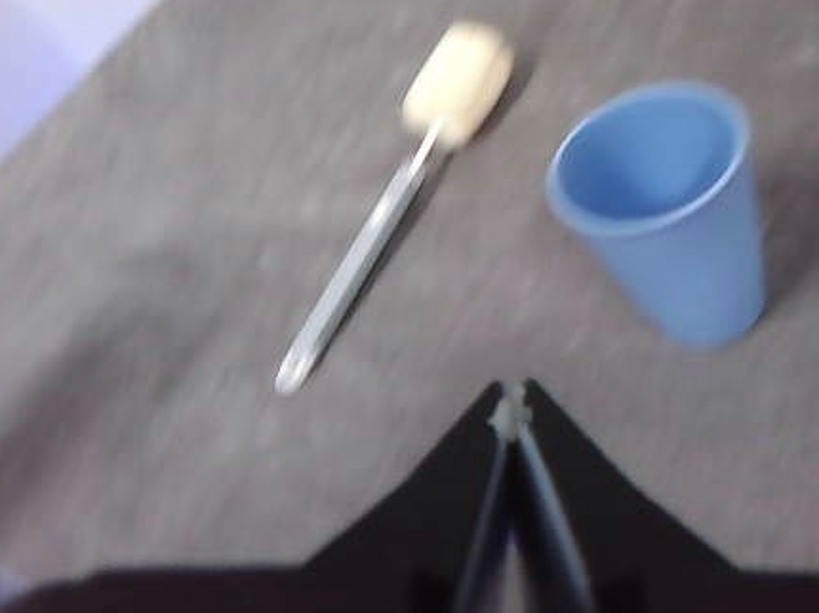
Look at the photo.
- In this wrist-cam shot, is the cup at [648, 181] on the left or the right side of the fingers?
(a) right (b) left
- a
- How far ahead of the fingertips is the cup at [648, 181], measured along the gripper's pointing direction?
(a) 14 cm (b) 27 cm
- b
